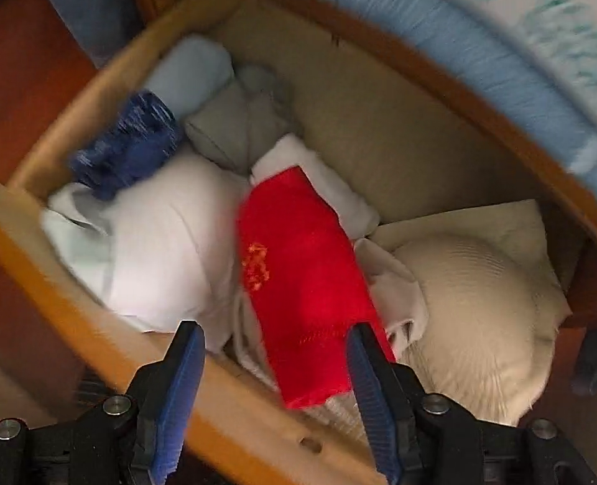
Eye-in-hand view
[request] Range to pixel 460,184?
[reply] It's about 30.8 cm away.
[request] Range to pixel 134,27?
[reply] It's about 27.7 cm away.
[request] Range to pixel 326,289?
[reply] It's about 17.7 cm away.
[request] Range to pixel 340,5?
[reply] It's about 8.6 cm away.
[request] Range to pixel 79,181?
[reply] It's about 21.0 cm away.
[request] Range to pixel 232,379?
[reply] It's about 21.1 cm away.
